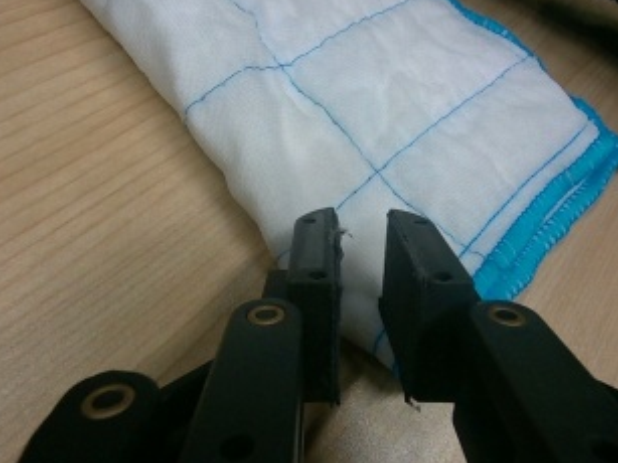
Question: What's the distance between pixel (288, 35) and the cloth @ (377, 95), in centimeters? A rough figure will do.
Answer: In the real scene, pixel (288, 35) and the cloth @ (377, 95) are separated by 3 cm, point to point.

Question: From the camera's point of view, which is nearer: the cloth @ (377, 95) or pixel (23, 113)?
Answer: Of the cloth @ (377, 95) and pixel (23, 113), the shallower in depth is pixel (23, 113).

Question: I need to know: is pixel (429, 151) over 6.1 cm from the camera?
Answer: yes

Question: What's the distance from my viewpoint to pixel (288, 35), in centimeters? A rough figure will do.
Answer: From the lens, pixel (288, 35) is about 14 cm away.

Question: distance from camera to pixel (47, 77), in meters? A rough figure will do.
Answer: Pixel (47, 77) is at a depth of 0.13 m.

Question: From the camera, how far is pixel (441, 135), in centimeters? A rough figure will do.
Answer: Looking through the camera, pixel (441, 135) is about 14 cm away.

